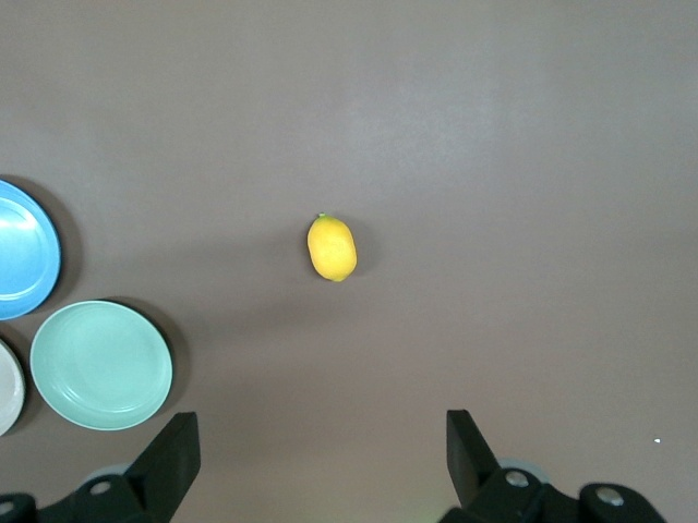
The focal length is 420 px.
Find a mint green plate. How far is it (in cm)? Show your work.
Pixel: (100, 360)
Edge pixels: (31, 365), (171, 365)
Apparent span = 171 - 31 = 140 px
Real span ≈ 19.8 cm
Depth = focal length × real span / apparent span = 420 × 19.8 / 140 = 59.4 cm
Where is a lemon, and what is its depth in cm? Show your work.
Pixel: (331, 240)
Edge pixels: (324, 214), (339, 281)
Apparent span = √((339 - 324)² + (281 - 214)²) = 69 px
Real span ≈ 9.1 cm
Depth = focal length × real span / apparent span = 420 × 9.1 / 69 = 55.4 cm
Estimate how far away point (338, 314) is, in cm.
61.6
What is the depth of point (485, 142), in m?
0.570
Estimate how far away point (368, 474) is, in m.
0.669
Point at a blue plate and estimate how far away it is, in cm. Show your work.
Pixel: (29, 250)
Edge pixels: (30, 197), (30, 311)
Apparent span = 311 - 197 = 114 px
Real span ≈ 15.6 cm
Depth = focal length × real span / apparent span = 420 × 15.6 / 114 = 57.5 cm
